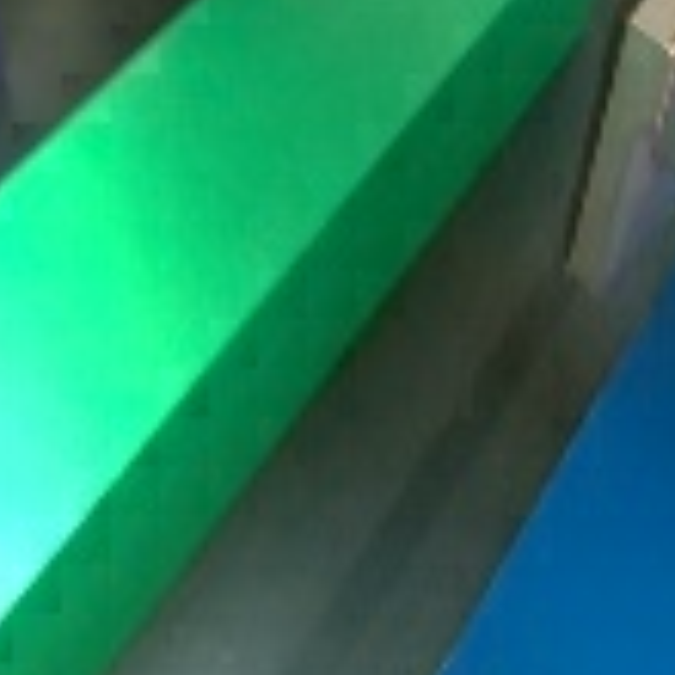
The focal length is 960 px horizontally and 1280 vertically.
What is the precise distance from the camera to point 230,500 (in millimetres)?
154

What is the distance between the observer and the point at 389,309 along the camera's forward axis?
173 mm

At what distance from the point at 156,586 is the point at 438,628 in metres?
0.043

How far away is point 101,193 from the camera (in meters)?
0.133

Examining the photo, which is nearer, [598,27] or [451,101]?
[451,101]

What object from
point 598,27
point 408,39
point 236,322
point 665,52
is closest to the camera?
point 665,52

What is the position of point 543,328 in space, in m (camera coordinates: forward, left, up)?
(0.174, -0.037, 0.002)

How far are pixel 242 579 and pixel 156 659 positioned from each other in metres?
0.016

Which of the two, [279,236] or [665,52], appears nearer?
[665,52]

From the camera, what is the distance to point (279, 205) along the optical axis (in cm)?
13.5

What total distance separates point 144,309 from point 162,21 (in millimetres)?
88

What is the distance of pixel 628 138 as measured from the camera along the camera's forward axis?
11.5 cm

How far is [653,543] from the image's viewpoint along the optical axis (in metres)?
0.119

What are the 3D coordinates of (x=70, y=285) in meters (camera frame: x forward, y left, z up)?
(0.127, 0.035, 0.005)

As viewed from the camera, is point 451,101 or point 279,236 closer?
point 279,236

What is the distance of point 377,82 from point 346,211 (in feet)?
0.060

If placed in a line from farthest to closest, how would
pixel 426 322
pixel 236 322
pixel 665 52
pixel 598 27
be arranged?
pixel 598 27 → pixel 426 322 → pixel 236 322 → pixel 665 52

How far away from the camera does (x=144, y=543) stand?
0.133 meters

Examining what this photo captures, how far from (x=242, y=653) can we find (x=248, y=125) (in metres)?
0.059

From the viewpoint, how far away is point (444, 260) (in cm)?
17.9

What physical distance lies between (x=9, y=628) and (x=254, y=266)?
45 mm

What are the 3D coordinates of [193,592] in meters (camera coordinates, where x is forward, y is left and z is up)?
(0.150, 0.022, -0.029)

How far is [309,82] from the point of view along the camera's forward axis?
0.476 feet
